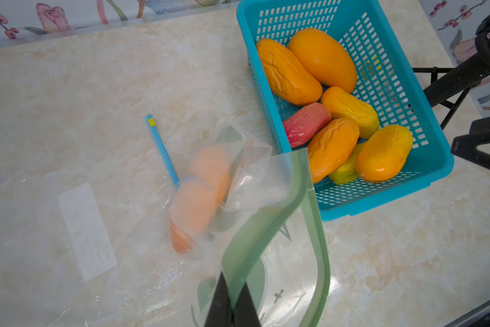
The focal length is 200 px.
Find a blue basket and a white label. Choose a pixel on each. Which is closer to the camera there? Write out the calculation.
Blue basket: at (352, 21), depth ≈ 37.5 cm
White label: at (76, 201), depth ≈ 32.2 cm
Comparison: 32.2 < 37.5
Answer: white label
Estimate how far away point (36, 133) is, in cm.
33.7
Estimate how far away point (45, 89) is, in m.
0.353
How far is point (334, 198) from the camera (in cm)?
30.1
